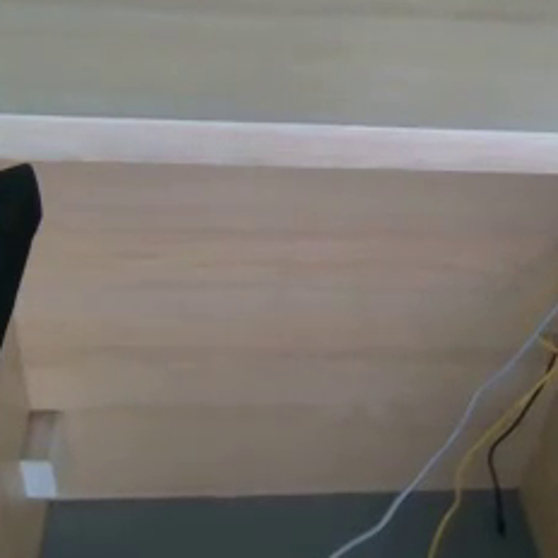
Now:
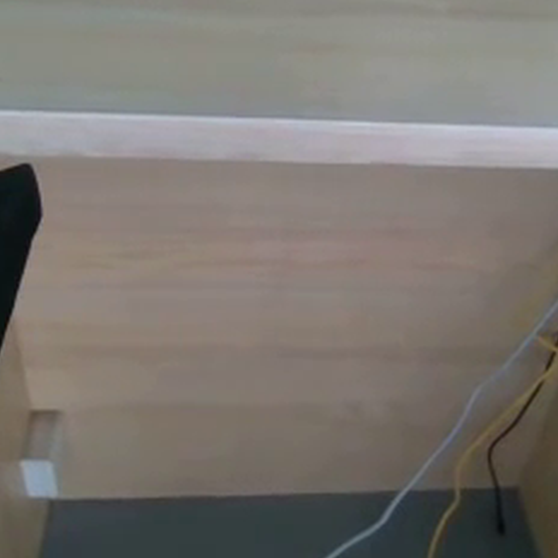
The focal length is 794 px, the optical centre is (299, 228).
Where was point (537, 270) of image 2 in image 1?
[539, 271]
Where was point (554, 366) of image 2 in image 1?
[555, 368]
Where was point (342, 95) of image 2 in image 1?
[347, 98]
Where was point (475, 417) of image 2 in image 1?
[476, 418]
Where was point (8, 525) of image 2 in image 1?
[7, 525]
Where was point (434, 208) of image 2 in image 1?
[436, 208]
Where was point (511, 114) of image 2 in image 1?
[518, 119]
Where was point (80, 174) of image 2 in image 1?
[83, 176]
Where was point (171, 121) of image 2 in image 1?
[173, 125]
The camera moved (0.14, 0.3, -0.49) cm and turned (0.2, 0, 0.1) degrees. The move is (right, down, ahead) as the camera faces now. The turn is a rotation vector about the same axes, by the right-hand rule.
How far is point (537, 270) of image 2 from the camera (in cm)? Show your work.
Match in image 1: (539, 271)
Lens distortion: small
With the camera's turn undone = (539, 271) rotated by (-0.2, 0, -0.1) degrees = (539, 273)
Disparity in y = 273 - 270 = 3 px, too small to triangulate
Depth by eye ≈ 96.2 cm
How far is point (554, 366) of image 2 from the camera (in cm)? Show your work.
Match in image 1: (555, 368)
Lens distortion: small
With the camera's turn undone = (555, 368) rotated by (-0.2, 0, -0.1) degrees = (555, 370)
Disparity in y = 370 - 366 = 4 px, too small to triangulate
Depth by eye ≈ 105.3 cm
